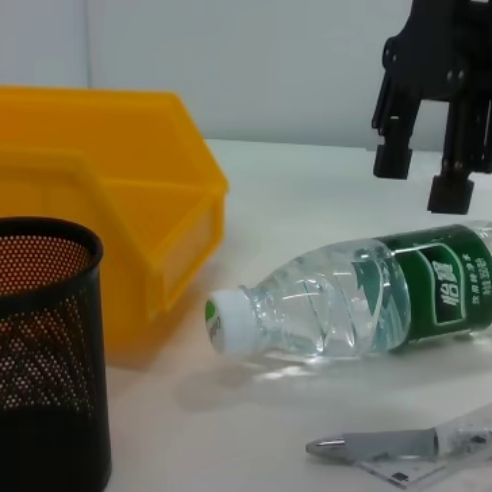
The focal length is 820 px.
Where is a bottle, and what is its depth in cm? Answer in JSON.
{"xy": [350, 299], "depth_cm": 42.4}
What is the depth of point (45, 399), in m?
0.322
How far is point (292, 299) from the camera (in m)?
0.424
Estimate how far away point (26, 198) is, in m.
0.433
